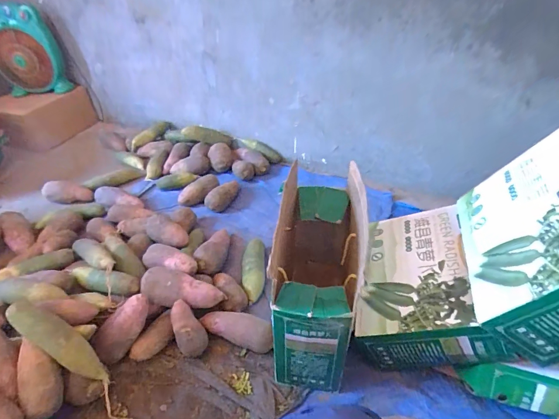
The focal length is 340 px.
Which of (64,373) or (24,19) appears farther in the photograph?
(24,19)

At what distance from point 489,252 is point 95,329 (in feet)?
2.497

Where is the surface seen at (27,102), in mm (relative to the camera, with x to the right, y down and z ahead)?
(-1062, -450, 1442)

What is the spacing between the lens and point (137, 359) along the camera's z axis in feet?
2.429

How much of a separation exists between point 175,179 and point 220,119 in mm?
339

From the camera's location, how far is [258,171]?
127.6 centimetres

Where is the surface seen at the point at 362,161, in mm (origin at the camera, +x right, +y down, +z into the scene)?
(296, -172, 1220)

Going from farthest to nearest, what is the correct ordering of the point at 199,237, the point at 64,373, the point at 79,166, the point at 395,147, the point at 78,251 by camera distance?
the point at 79,166 > the point at 395,147 > the point at 199,237 > the point at 78,251 > the point at 64,373

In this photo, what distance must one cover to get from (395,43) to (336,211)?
565mm

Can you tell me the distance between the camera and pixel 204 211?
1149mm

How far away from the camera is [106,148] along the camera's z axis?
142.3 cm

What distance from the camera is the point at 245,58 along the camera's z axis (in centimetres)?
119.2

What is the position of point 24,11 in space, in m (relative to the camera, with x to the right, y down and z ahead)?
(-0.847, -0.658, 1.136)

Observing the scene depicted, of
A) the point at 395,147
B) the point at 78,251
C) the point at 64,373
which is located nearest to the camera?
the point at 64,373

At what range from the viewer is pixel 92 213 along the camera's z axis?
110.5cm

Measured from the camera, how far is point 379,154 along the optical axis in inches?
46.75

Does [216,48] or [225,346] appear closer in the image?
[225,346]

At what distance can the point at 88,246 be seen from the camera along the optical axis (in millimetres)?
886

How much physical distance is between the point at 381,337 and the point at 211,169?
2.819ft

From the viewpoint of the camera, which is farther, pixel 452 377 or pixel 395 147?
pixel 395 147

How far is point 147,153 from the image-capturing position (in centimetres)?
137.7

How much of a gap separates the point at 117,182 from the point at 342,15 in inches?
37.82

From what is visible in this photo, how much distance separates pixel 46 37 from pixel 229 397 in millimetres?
1305
